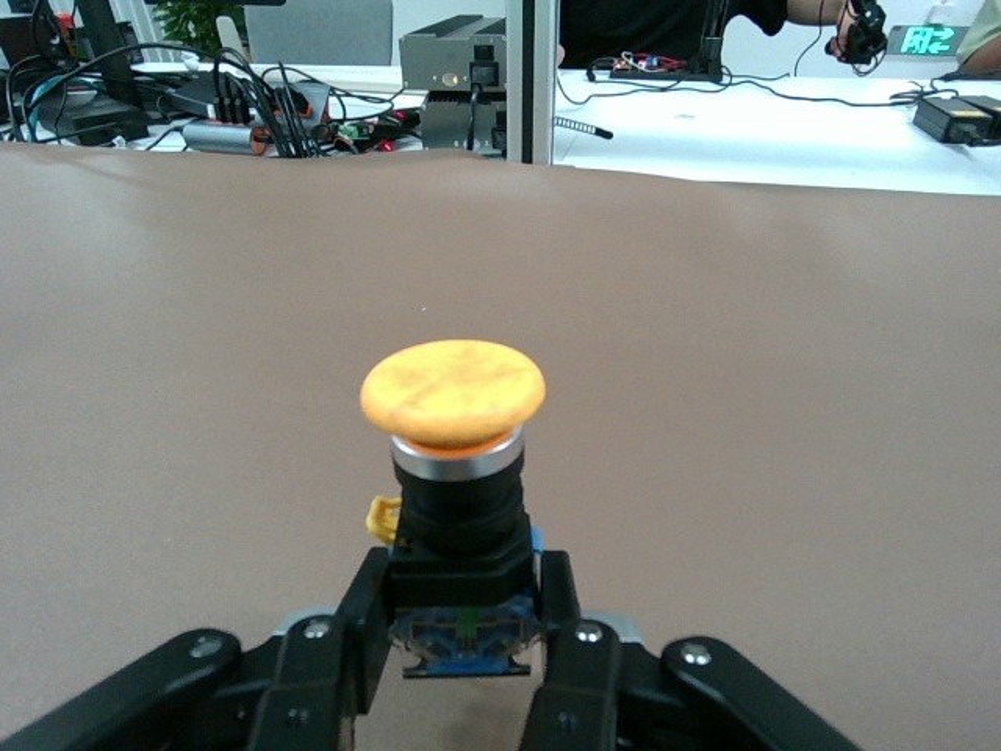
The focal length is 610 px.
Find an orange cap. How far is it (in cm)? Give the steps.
Location: (454, 388)
Edge pixels: (360, 394), (545, 394)
Size in pixels = 545 - 360 = 185 px
Real size: about 4.0 cm
Distance = focal length * real size / size in pixels = 610 * 4.0 / 185 = 13.2 cm
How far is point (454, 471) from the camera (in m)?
0.127
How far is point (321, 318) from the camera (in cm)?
36.3
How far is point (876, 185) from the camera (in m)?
0.572
